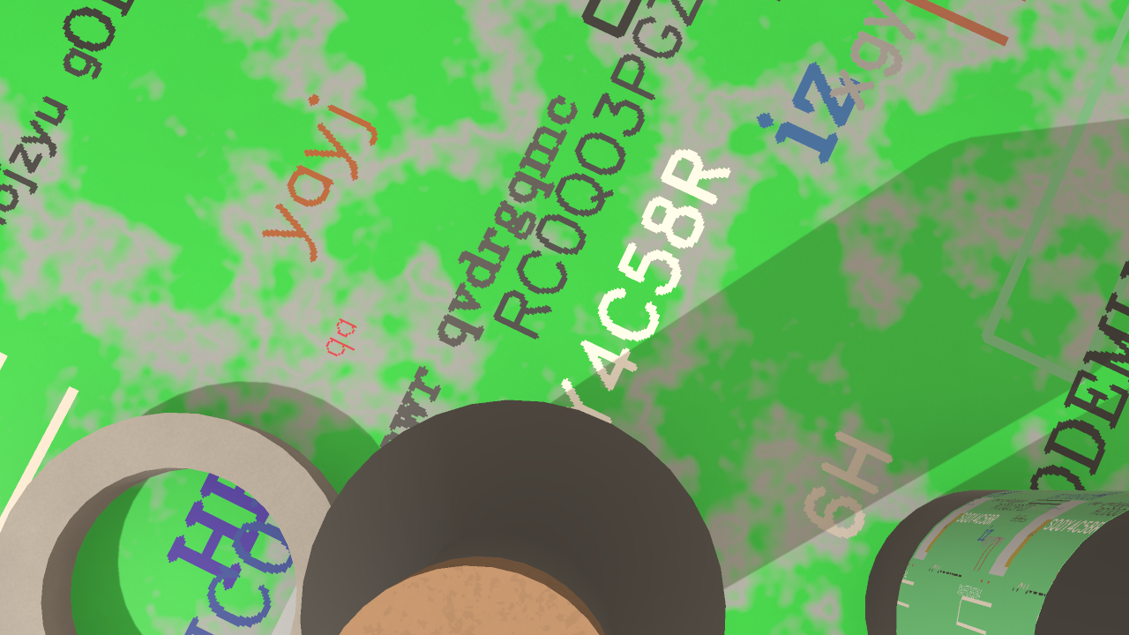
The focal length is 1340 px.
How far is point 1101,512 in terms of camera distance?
0.29m

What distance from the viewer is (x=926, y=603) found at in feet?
1.16

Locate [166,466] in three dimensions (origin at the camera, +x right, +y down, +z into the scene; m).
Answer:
(-0.120, 0.045, 0.403)

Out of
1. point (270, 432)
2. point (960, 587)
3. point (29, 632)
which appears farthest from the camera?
point (270, 432)

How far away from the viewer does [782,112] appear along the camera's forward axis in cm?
44.2

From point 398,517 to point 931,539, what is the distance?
0.21m

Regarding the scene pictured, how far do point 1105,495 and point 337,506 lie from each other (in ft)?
0.59

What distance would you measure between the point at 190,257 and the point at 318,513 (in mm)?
98

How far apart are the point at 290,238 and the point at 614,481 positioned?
0.24 metres

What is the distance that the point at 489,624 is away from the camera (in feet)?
0.41

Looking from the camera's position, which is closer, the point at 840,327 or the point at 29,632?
the point at 29,632

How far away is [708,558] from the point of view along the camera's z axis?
0.773 ft

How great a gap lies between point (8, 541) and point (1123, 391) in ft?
1.15

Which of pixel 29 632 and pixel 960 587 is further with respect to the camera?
pixel 29 632

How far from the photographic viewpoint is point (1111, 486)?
1.400 feet

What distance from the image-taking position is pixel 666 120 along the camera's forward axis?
1.448ft

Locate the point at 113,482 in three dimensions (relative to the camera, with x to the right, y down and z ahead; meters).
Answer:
(-0.136, 0.050, 0.402)

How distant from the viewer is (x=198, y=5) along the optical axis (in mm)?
446

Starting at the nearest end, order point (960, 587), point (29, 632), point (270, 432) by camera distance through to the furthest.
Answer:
point (960, 587) → point (29, 632) → point (270, 432)

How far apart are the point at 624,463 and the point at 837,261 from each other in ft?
0.73

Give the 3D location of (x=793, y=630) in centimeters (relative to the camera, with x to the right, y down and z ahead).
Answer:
(7.2, 9.8, 42.1)

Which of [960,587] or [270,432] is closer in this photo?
[960,587]

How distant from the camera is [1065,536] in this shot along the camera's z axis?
0.29 m
